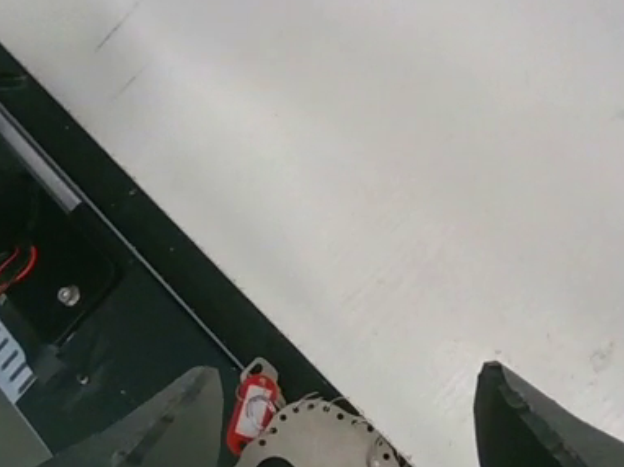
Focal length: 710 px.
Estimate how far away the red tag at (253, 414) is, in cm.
42.8
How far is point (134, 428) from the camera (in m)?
0.105
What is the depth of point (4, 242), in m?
0.480
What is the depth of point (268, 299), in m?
0.435
